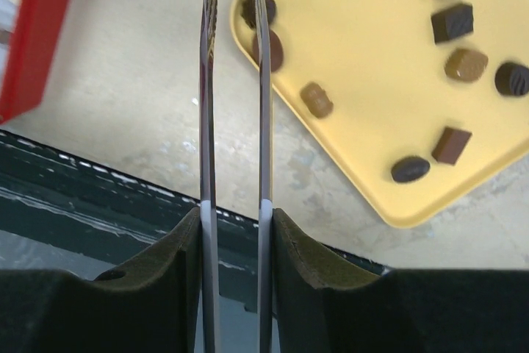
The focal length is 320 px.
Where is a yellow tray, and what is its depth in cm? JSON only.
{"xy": [359, 47], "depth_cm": 28.2}
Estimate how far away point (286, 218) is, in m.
0.126
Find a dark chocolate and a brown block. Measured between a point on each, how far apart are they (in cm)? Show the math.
Dark chocolate: at (411, 167), depth ~ 31.7 cm
Brown block: at (454, 139), depth ~ 31.0 cm
Difference in the image plane ~ 4.8 cm
Depth difference = 31.7 - 31.0 = 0.7 cm
Distance = sqrt(difference in the image plane**2 + depth difference**2) = sqrt(4.8**2 + 0.7**2) = 4.9 cm
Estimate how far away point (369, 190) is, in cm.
34.8
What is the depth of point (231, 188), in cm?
34.0
